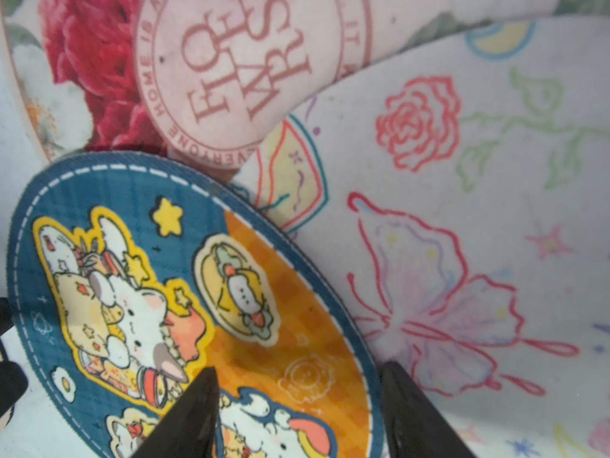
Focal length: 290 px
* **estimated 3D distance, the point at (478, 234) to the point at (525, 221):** 0.4 in.
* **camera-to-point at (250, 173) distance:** 3.4 in.
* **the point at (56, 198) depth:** 4.2 in.
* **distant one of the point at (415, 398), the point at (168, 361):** The point at (168, 361).
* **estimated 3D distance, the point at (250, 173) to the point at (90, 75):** 2.4 in.
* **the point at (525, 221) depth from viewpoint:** 2.8 in.
